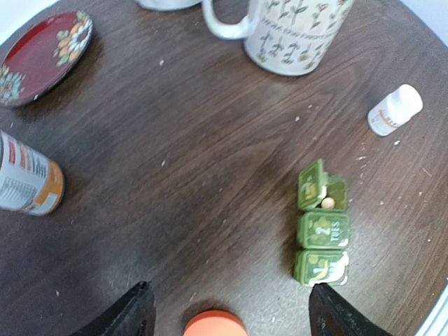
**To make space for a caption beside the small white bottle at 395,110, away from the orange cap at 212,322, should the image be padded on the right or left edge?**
right

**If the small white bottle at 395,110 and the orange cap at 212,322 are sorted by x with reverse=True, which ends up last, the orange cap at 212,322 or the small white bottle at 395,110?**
the orange cap

